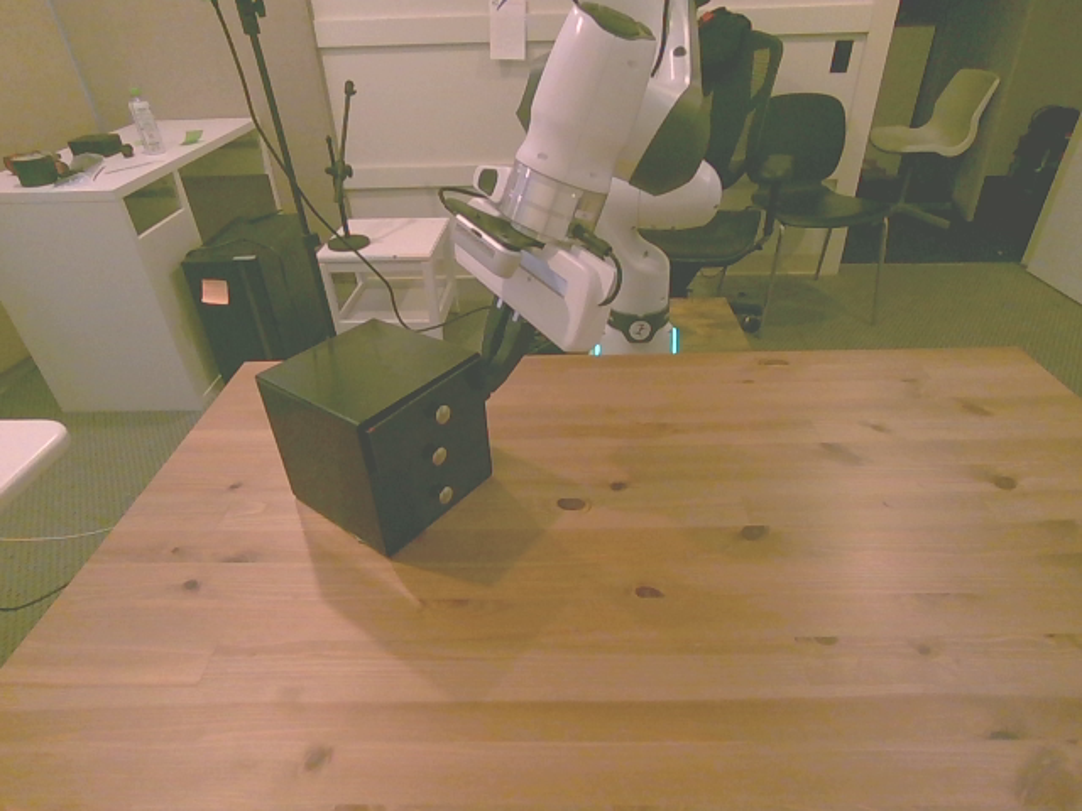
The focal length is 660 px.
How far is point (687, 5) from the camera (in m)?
0.682
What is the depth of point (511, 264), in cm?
60.8
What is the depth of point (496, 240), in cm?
62.7
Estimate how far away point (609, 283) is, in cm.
53.9
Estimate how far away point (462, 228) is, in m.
0.656
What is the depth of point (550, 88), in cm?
52.0
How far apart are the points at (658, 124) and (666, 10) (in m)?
0.174
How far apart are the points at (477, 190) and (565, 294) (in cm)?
14.7
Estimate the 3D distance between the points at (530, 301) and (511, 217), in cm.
7.4
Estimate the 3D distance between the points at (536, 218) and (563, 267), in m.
0.046
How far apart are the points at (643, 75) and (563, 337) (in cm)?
21.3
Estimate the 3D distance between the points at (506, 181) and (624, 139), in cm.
10.7
